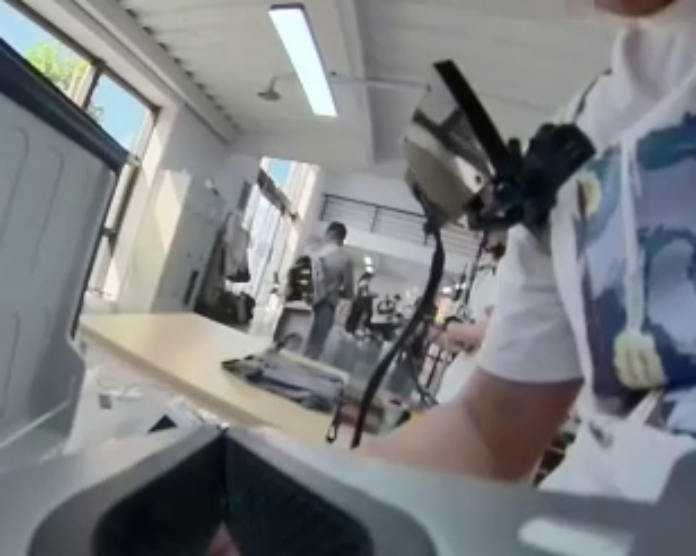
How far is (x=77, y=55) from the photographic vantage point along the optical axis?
1.785 m

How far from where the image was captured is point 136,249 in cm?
255.6

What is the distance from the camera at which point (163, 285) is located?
2.639 m

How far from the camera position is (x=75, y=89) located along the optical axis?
188.3 centimetres

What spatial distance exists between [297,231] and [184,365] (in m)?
3.023

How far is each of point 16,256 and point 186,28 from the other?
266.0cm

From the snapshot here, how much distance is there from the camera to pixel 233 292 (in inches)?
146.41

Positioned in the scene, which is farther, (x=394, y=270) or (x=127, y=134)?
(x=394, y=270)

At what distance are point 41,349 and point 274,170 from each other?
3853mm

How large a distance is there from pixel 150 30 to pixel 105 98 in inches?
27.79

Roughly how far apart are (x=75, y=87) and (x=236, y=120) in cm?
181.9

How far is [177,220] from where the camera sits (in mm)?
2553

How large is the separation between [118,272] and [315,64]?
7.959ft

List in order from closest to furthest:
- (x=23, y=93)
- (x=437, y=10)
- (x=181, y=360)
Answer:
(x=23, y=93) → (x=181, y=360) → (x=437, y=10)

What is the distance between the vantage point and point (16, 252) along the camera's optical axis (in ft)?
0.683

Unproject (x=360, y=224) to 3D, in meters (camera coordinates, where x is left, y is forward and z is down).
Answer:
(-0.148, 3.904, -0.582)

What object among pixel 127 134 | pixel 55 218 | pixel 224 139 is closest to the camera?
pixel 55 218

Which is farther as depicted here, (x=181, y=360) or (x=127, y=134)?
(x=127, y=134)

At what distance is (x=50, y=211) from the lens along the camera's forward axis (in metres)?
0.243

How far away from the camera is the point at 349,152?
3.546 meters

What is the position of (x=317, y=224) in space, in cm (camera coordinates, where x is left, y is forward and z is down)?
(32.5, 389.3, -59.7)

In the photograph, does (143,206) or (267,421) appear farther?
(143,206)

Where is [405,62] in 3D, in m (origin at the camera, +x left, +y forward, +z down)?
(-0.467, 2.166, -1.403)
